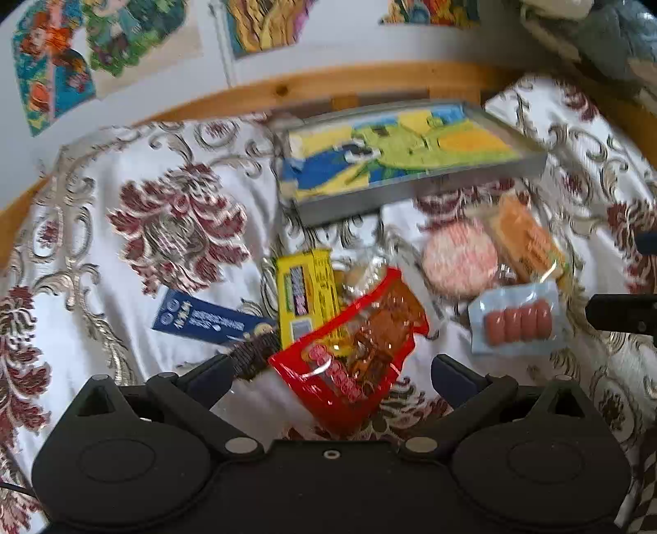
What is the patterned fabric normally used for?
It is normally used to cover a bed.
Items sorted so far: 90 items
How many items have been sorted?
90 items
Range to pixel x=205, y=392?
The camera is 11 cm from pixel x=205, y=392.
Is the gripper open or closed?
It is open.
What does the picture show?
A black gripper is over a floral bedspread with several packaged snack-like items and a framed colourful picture on it.
